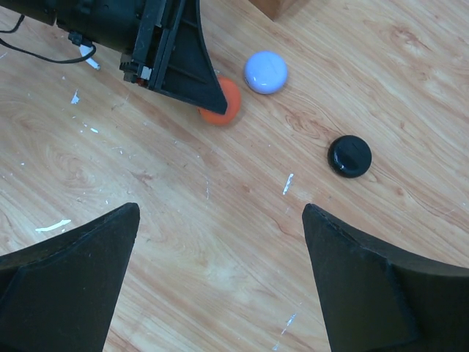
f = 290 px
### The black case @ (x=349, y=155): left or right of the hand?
right

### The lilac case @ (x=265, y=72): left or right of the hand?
right

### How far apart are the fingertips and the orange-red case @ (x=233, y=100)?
approx. 7.1in

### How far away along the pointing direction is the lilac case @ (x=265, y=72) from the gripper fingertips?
approx. 8.3in

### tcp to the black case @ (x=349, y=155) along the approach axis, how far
approx. 5.4in

